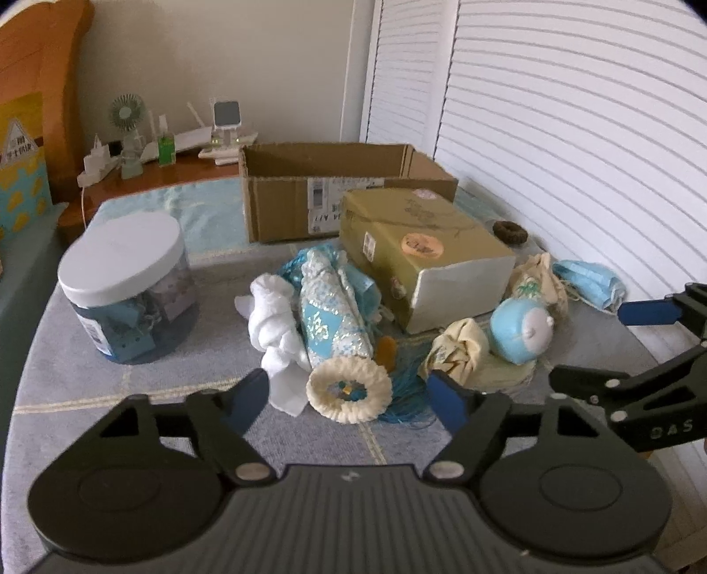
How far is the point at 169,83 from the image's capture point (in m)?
0.680

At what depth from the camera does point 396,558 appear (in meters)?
0.037

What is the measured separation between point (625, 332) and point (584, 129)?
0.777 ft

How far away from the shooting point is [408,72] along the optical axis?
0.641m

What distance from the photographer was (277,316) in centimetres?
19.0

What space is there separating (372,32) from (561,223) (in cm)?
80.5

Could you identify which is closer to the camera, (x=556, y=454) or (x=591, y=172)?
(x=556, y=454)

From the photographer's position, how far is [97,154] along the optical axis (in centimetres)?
56.7

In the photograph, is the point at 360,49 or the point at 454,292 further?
the point at 360,49

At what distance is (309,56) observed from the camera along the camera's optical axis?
0.777m

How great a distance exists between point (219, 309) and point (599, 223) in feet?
1.324

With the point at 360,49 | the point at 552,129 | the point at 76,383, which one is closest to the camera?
the point at 76,383

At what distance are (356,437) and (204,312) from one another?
0.147 metres

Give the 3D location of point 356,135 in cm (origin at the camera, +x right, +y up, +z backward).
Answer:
(2.2, 52.0, -97.0)

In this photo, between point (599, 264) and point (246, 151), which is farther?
point (246, 151)

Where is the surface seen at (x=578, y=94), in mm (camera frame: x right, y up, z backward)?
(273, 242, -265)

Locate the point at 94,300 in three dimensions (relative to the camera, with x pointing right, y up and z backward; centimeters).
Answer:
(-14.8, -0.2, -14.9)

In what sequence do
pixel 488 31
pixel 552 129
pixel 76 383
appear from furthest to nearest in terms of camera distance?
pixel 488 31 → pixel 552 129 → pixel 76 383

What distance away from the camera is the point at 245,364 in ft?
0.671

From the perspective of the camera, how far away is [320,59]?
31.22 inches

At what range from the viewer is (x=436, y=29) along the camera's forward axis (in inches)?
19.61

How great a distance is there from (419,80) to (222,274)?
25.11 inches

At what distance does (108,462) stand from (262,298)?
5.78 inches
